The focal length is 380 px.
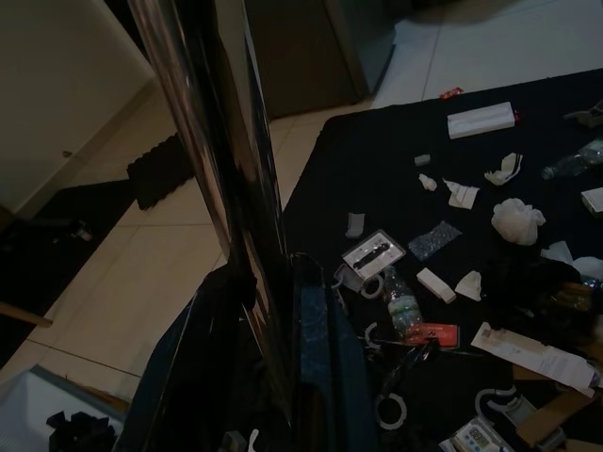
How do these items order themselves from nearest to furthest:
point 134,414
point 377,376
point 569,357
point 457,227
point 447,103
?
point 134,414 → point 569,357 → point 377,376 → point 457,227 → point 447,103

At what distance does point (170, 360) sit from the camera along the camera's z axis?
0.070 m

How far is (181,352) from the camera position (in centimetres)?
7.1

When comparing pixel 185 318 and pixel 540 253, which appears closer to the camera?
pixel 185 318

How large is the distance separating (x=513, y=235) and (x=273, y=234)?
808 mm

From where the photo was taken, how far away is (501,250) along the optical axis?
793 mm

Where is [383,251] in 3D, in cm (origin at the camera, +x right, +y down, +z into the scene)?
(18.9, 6.8, 90.0)

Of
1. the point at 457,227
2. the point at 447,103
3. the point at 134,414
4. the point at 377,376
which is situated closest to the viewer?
the point at 134,414

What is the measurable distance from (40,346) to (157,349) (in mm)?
1523

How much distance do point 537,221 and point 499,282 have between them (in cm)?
21.8

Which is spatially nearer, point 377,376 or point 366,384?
point 366,384

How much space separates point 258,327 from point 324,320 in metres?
0.038

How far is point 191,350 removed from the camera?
0.071 metres

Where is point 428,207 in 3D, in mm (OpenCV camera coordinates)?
(310, -39, 950)

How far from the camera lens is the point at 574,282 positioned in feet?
1.982

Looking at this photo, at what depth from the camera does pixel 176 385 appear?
0.214ft

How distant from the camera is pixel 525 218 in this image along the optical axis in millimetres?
759

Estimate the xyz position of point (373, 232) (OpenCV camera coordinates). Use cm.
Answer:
(17.6, 2.3, 96.8)

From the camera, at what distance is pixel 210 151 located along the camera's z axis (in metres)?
0.078

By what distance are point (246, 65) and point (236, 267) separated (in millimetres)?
46

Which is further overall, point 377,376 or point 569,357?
point 377,376

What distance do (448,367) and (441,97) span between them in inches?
35.42

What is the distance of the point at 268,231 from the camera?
89 mm
